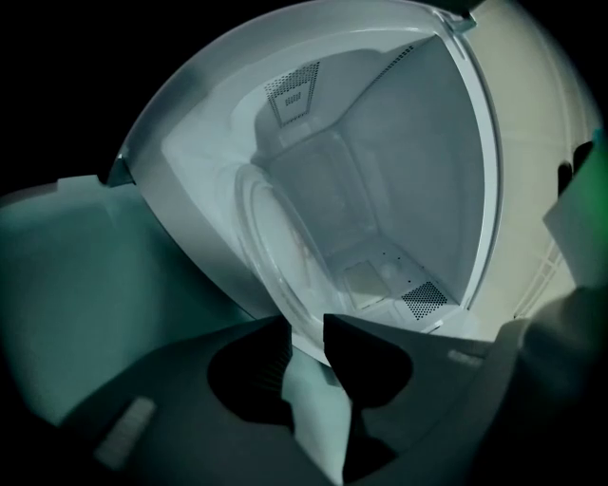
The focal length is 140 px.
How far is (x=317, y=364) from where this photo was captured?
0.556ft

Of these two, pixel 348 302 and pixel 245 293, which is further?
pixel 348 302

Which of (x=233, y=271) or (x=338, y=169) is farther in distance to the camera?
(x=338, y=169)

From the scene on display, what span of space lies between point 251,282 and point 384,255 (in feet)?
0.89

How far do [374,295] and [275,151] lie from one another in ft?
1.03

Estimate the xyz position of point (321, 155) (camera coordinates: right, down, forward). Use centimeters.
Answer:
(3.2, -18.3, 27.0)

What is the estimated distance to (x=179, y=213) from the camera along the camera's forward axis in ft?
0.20

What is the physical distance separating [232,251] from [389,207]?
0.896 feet

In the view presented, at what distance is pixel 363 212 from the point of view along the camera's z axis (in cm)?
33.1

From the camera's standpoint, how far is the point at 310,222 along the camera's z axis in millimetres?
336

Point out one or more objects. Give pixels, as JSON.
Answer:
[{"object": "turntable plate", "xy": [258, 223]}]

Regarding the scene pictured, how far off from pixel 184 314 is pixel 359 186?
0.35m

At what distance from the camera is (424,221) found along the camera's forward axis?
16.1cm

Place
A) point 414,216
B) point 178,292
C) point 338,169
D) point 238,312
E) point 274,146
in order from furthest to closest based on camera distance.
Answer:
point 338,169 > point 274,146 > point 414,216 > point 238,312 > point 178,292

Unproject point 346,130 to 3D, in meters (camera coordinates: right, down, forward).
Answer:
(0.077, -0.216, 0.227)

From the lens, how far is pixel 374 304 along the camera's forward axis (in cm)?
20.9

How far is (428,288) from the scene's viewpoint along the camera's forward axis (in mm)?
176

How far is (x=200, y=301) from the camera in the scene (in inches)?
3.14
